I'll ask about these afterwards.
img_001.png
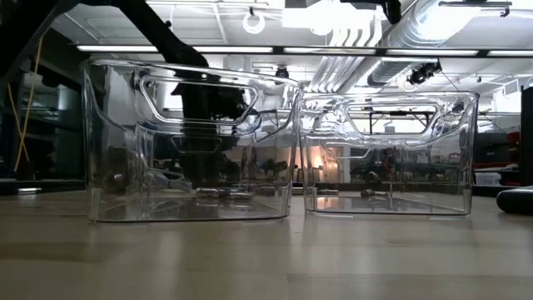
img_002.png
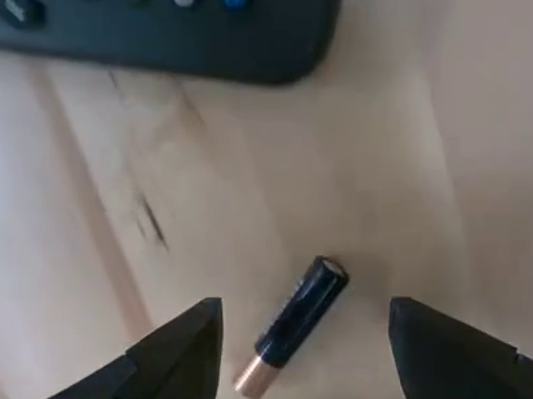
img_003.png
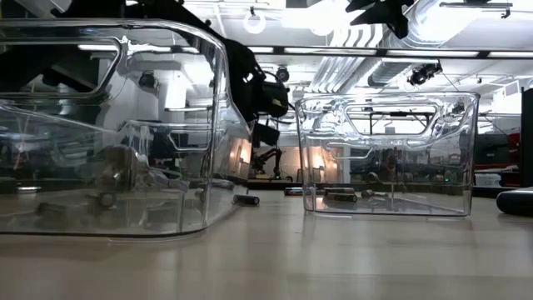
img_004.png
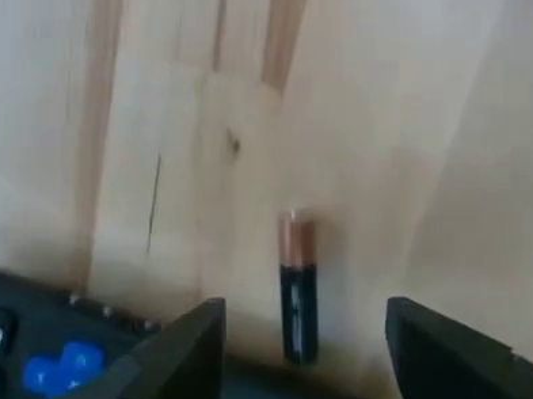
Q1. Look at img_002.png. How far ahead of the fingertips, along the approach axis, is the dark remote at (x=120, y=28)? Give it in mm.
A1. around 10 millimeters

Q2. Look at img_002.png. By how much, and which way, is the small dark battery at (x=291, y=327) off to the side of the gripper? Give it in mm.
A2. left 5 millimeters

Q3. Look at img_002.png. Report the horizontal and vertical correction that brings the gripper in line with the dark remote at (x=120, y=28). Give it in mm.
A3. left 44 millimeters / up 67 millimeters

